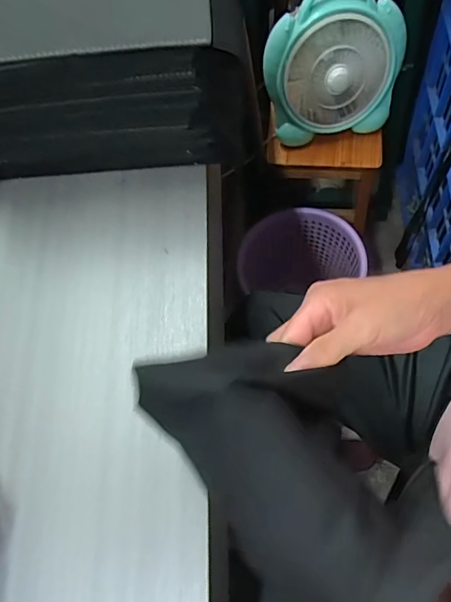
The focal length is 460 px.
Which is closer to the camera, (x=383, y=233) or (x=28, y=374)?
(x=28, y=374)

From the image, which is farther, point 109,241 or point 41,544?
point 109,241

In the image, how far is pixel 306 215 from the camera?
1028mm

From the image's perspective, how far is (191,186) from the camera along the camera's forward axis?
532 millimetres

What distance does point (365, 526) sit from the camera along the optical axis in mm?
268

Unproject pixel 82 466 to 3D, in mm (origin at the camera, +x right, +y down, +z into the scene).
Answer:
(-130, 154, 418)

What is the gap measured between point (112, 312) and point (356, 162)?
63.5 centimetres

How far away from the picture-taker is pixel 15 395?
44.7 centimetres

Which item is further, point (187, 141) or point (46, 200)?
point (46, 200)

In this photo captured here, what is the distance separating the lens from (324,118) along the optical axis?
90.0cm

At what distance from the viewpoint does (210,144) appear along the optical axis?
489 mm

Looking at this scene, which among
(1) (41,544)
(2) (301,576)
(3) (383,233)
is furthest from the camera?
(3) (383,233)

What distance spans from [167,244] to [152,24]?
199 millimetres

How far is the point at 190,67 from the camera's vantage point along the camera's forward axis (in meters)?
0.421

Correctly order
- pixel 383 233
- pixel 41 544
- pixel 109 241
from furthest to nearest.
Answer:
pixel 383 233, pixel 109 241, pixel 41 544

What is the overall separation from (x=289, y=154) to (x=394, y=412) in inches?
23.26

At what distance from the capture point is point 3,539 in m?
0.390

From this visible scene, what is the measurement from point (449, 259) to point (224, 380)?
0.798 meters

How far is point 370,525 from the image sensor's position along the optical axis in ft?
0.880

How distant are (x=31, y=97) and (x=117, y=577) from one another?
0.417 m

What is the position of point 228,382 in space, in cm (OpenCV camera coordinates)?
(0.3, 5.1, 27.2)

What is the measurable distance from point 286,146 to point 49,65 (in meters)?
0.586

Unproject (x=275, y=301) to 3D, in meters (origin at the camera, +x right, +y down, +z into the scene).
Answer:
(0.066, 0.004, 0.578)
